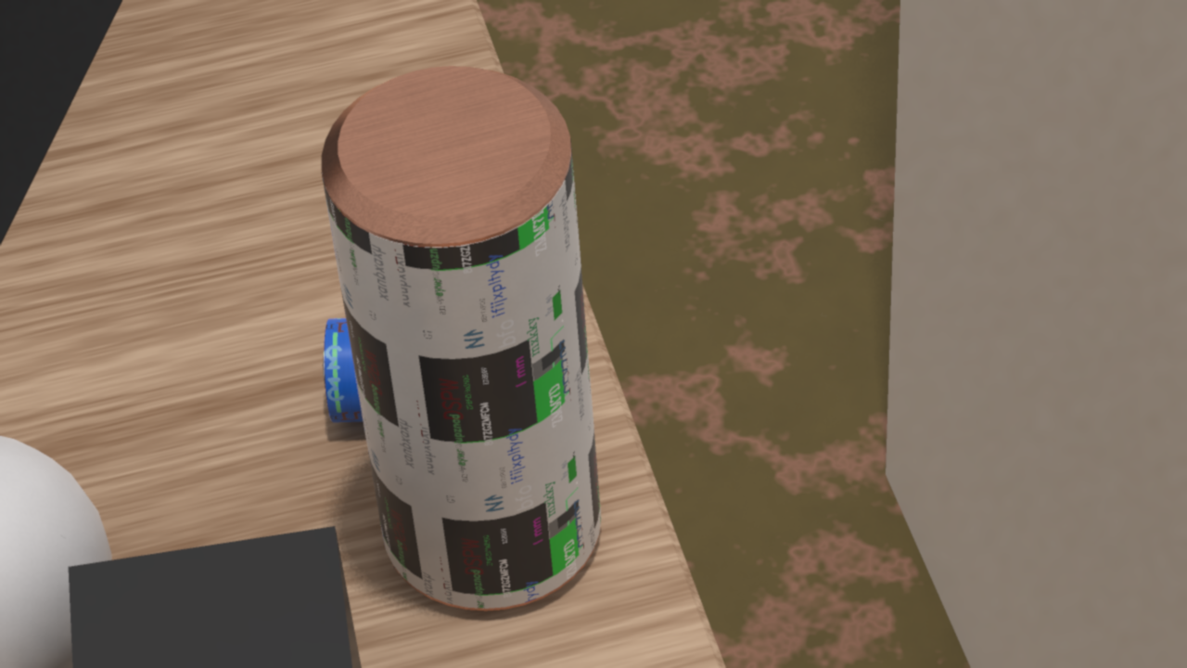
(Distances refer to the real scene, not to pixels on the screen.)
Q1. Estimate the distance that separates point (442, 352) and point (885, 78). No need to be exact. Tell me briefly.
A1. About 1.46m.

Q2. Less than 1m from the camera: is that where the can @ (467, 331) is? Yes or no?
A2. Yes

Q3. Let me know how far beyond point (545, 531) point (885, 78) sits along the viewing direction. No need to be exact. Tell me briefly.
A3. About 1.37m.

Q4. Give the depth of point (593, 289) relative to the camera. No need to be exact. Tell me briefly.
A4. I'd estimate 1.96m.

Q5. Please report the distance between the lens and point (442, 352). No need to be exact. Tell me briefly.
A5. That's 0.65m.

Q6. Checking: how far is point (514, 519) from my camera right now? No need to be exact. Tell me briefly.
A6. The camera is 0.69m from point (514, 519).

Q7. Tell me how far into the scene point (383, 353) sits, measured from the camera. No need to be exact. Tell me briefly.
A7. Around 0.66m.

